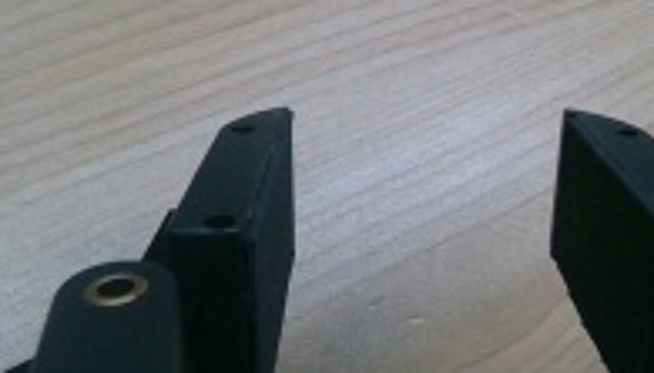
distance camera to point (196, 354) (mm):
76
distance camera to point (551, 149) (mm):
157
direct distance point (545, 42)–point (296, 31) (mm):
61
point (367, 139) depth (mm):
151
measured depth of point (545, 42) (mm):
174
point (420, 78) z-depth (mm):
162
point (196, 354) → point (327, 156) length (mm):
77
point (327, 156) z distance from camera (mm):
148
